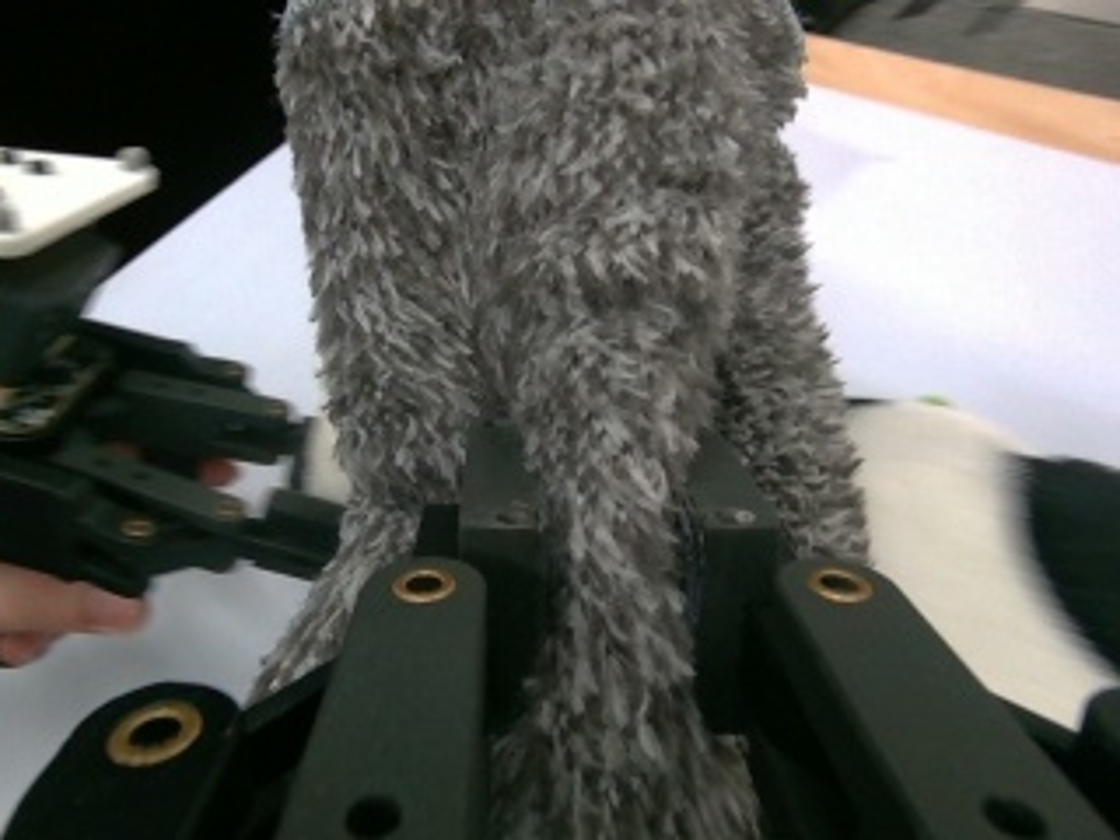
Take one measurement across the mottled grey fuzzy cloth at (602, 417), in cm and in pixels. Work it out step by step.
True size ≈ 7.4 cm
Edge pixels: (331, 413), (842, 421)
Size in pixels = sqrt((842 - 331)^2 + (421 - 413)^2) = 511 px
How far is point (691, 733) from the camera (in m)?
0.077
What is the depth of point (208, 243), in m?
0.458
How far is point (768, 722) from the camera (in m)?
0.072
